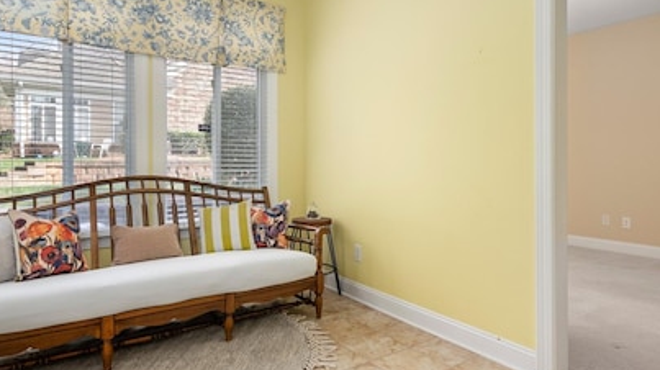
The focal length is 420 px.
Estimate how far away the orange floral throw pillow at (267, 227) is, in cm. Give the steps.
Edges: (283, 201), (283, 248)
Real size ≈ 35.2 cm
Apparent size = 248 - 201 = 47 px
Distance from the camera = focal length * real size / apparent size = 420 * 35.2 / 47 = 314.6 cm
